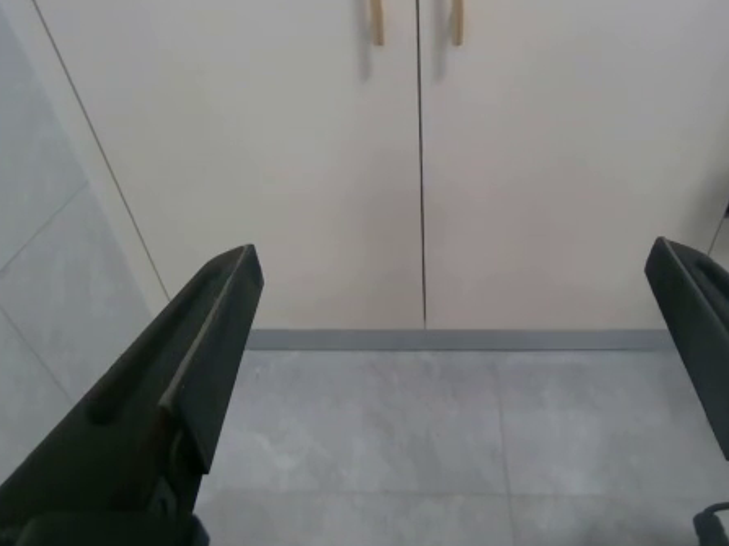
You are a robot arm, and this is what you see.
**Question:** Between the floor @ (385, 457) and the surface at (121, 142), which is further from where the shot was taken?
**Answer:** the floor @ (385, 457)

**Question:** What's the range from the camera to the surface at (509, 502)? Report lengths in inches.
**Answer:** ~30.2 inches

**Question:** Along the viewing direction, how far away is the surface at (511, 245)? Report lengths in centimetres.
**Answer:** ~74.7 centimetres

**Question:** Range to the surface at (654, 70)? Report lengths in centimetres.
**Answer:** ~56.2 centimetres

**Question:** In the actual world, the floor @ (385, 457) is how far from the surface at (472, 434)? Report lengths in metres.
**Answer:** ~0.146 metres

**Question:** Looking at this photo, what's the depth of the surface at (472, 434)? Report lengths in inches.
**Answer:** ~33.9 inches

